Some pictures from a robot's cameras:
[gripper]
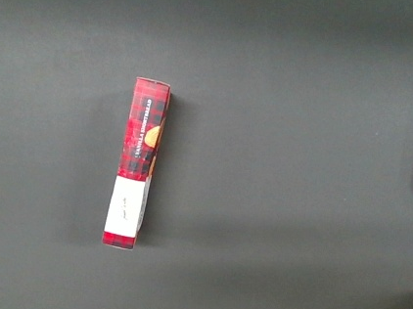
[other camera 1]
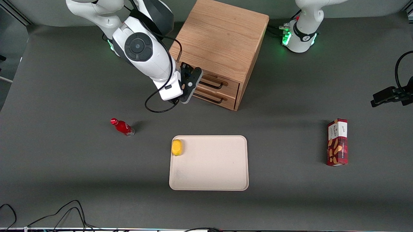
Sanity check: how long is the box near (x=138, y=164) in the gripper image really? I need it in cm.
22.1 cm
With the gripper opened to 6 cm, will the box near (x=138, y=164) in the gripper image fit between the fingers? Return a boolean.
true
